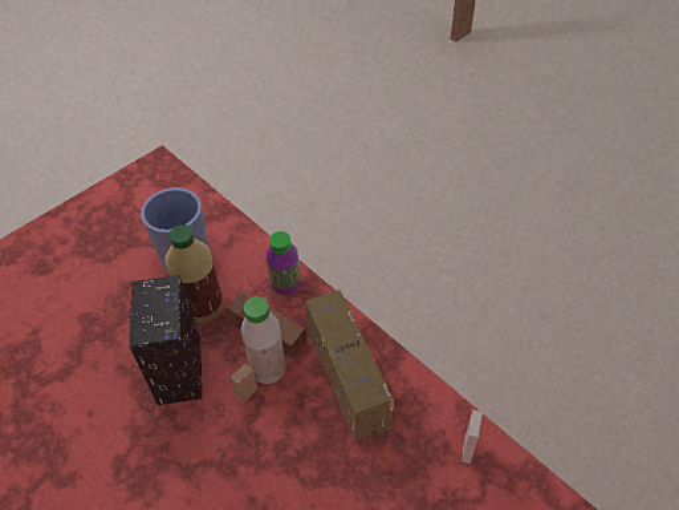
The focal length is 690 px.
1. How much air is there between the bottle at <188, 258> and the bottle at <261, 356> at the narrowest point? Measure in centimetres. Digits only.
9.2
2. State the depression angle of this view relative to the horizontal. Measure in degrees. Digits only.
51
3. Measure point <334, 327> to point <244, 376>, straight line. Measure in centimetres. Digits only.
13.0
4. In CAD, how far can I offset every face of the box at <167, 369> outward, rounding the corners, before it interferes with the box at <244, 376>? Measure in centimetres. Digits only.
4.3
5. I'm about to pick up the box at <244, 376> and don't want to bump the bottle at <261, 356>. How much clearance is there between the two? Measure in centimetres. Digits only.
0.8
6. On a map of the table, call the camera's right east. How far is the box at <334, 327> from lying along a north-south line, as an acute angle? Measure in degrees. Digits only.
20
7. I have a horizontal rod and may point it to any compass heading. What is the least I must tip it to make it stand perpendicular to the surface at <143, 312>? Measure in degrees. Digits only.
90
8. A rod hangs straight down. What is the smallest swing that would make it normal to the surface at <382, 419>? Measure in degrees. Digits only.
90
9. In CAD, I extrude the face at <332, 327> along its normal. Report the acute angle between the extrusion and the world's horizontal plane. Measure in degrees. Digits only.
90
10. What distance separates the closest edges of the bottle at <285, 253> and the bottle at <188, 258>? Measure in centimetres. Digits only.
7.3
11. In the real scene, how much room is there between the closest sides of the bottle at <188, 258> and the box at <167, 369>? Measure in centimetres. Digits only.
2.6
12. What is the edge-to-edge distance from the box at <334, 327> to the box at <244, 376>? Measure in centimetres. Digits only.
9.3
